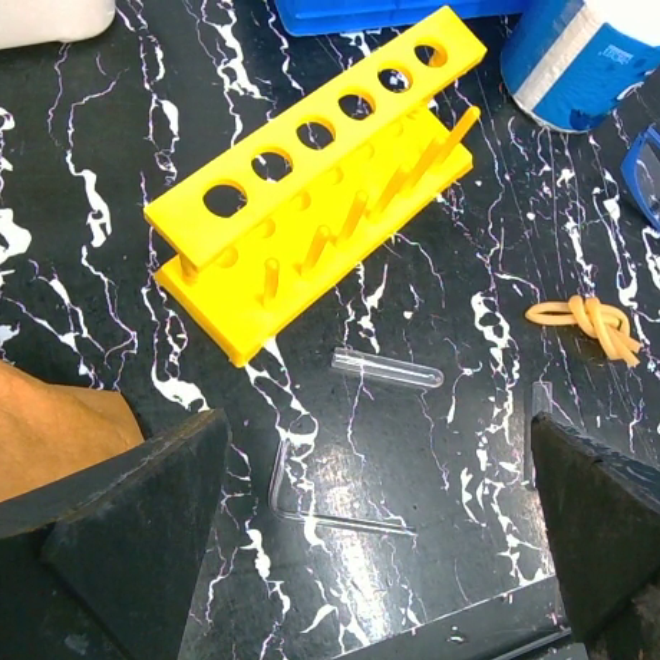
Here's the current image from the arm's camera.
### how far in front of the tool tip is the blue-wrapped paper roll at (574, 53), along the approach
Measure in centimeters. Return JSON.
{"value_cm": 33.6}

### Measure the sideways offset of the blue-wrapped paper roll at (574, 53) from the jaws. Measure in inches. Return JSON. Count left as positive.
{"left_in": -5.3}

